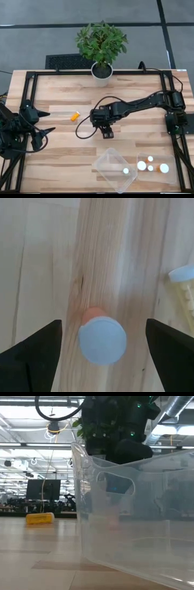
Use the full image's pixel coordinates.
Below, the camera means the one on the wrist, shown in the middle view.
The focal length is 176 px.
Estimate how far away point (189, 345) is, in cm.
6.9
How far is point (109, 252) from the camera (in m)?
0.153
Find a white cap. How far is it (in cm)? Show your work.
Position in the image: (102, 339)
Opposite edges: (102, 316), (102, 365)
Apparent size = 365 - 316 = 49 px
Physical size ~ 2.7 cm
Depth = focal length * physical size / apparent size = 176 * 2.7 / 49 = 9.7 cm
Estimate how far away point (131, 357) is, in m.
0.161
